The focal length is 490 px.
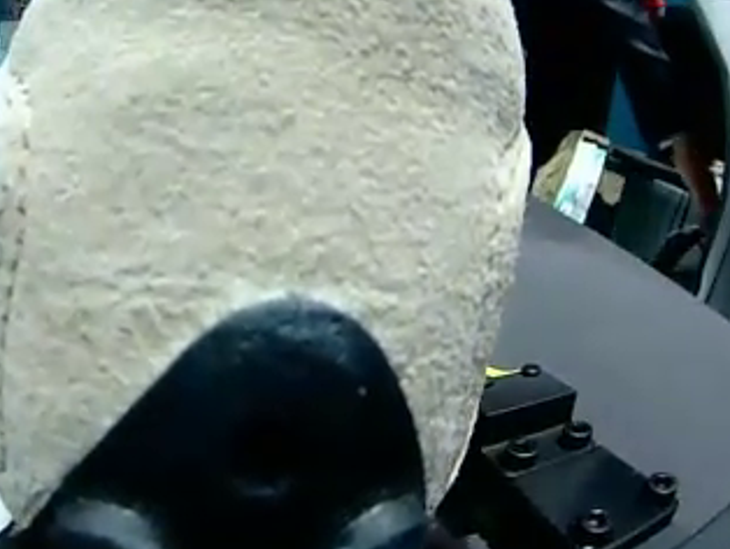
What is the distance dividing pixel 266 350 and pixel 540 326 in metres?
0.206

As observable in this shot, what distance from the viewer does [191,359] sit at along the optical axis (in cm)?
4.3

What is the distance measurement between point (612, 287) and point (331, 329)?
297 mm

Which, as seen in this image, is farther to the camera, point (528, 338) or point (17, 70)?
point (528, 338)

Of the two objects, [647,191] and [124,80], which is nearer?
[124,80]

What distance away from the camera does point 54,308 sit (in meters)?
0.040

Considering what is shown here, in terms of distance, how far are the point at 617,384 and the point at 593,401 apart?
0.022m

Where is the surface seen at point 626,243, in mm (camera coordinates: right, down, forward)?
(675, -41, 1130)

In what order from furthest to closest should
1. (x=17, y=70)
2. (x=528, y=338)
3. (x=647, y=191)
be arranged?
(x=647, y=191)
(x=528, y=338)
(x=17, y=70)

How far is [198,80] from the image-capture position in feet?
0.130

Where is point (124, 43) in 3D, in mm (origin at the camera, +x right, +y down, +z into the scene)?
(-22, -21, 38)

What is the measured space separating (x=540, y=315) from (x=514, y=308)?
1.5cm

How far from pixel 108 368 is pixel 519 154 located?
50 millimetres

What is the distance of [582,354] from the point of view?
0.210 metres

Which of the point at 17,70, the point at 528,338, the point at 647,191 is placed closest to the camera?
the point at 17,70

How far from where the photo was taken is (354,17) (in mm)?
43

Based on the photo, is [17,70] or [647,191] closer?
[17,70]

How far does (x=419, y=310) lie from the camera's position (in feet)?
0.170

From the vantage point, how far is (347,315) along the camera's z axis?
4.8 centimetres

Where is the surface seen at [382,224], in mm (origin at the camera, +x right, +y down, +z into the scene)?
(2, -5, 48)

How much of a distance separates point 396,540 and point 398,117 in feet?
0.152

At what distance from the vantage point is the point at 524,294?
257 millimetres

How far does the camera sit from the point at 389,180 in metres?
0.048
